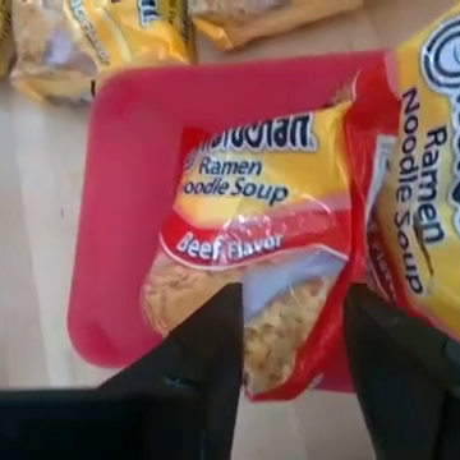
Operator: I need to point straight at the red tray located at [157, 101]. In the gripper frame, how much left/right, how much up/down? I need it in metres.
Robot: 0.060 m left / 0.045 m up
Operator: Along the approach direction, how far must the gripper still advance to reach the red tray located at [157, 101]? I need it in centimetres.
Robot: 10.5 cm
